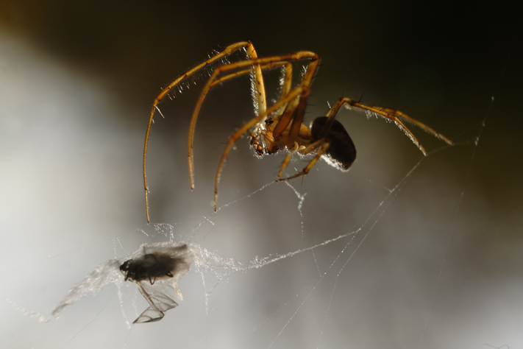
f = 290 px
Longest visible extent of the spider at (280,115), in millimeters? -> around 18 millimeters
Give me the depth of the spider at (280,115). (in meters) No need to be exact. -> I'd say 0.02 meters.
